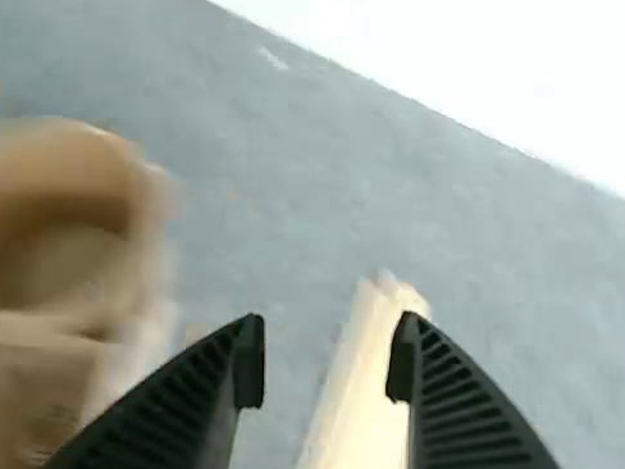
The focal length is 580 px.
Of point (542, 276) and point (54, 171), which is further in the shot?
point (542, 276)

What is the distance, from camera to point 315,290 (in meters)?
0.41

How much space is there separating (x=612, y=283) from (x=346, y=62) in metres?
0.28

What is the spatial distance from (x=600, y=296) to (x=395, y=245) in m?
0.16

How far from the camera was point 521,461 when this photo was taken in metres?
0.09

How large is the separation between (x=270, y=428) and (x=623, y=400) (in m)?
0.25

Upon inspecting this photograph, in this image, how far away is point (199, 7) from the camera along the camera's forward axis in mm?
496

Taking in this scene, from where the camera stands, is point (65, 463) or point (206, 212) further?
point (206, 212)

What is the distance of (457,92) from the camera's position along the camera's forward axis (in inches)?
18.67

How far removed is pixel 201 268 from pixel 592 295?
0.30m

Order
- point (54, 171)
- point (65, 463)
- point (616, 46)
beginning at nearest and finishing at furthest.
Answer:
point (65, 463) → point (54, 171) → point (616, 46)

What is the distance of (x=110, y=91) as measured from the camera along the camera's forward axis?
44.5 cm

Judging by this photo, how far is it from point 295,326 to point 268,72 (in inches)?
8.61

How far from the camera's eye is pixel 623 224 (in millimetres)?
484

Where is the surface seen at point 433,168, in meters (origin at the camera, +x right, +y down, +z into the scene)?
(0.099, -0.054, 0.471)

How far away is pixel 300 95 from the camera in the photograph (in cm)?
47.6

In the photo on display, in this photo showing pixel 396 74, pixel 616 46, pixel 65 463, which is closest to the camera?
pixel 65 463

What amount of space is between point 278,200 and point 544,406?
9.26 inches

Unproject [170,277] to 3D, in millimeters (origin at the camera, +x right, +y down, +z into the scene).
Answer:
(-95, 29, 389)

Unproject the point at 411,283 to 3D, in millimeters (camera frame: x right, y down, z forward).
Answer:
(72, 36, 422)

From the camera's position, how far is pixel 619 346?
43.4 centimetres

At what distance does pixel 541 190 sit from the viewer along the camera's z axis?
483 millimetres
